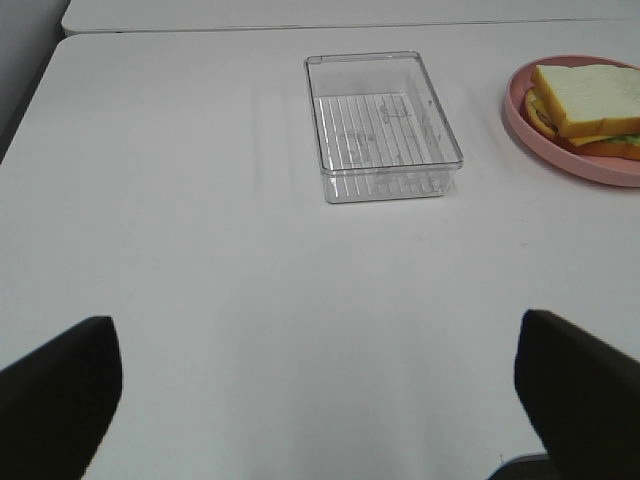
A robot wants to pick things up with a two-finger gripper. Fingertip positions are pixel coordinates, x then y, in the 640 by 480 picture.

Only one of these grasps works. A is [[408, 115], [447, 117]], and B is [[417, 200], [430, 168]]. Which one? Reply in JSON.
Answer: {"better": "A", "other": "off_balance"}

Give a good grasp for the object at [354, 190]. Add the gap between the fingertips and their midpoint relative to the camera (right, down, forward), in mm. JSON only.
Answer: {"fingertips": [[409, 133], [456, 126]], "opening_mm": 54, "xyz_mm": [123, -94, 527]}

